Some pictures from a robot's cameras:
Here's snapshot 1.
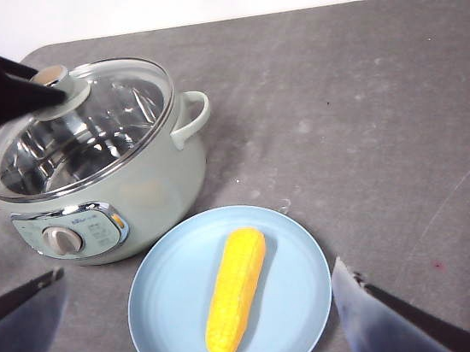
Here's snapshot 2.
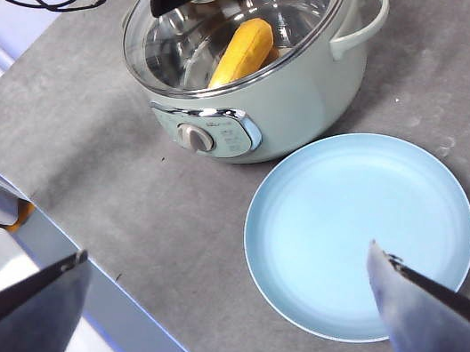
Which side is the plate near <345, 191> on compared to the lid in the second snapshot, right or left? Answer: Right
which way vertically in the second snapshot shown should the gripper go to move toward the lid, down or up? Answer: Up
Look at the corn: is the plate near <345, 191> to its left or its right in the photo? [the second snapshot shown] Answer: Right
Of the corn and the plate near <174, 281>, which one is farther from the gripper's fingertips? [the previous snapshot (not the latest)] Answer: The plate
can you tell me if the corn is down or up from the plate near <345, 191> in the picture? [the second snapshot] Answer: Up
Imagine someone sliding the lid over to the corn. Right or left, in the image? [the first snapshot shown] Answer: Right
